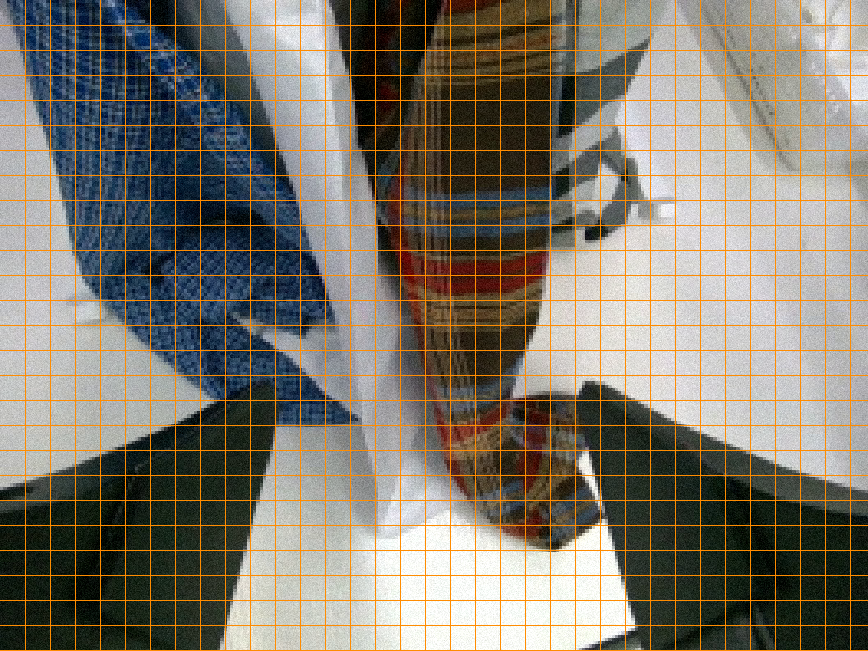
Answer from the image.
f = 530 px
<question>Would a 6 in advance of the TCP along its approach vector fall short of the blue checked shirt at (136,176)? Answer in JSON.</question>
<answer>{"result": false}</answer>
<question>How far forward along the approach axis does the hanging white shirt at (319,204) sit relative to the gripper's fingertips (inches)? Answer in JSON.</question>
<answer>{"result_in": 2.8}</answer>
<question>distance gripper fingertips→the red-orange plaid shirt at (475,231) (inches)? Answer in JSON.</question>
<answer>{"result_in": 3.8}</answer>
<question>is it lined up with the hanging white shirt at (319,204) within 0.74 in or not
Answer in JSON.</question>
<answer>{"result": false}</answer>
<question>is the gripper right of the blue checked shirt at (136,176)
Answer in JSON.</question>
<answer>{"result": true}</answer>
